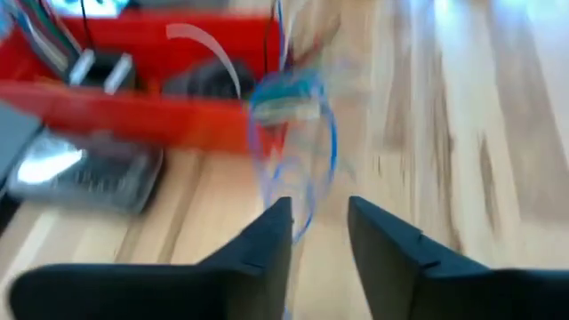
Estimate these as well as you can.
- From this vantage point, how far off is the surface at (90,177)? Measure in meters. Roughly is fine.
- 0.28 m.
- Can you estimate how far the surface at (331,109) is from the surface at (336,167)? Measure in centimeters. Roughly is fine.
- 7 cm.
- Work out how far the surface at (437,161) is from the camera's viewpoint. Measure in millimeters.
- 273 mm.
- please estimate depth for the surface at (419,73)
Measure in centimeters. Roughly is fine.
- 33 cm.
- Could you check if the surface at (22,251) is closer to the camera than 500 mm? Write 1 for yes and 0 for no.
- 1
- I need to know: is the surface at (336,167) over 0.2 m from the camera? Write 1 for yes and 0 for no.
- 1
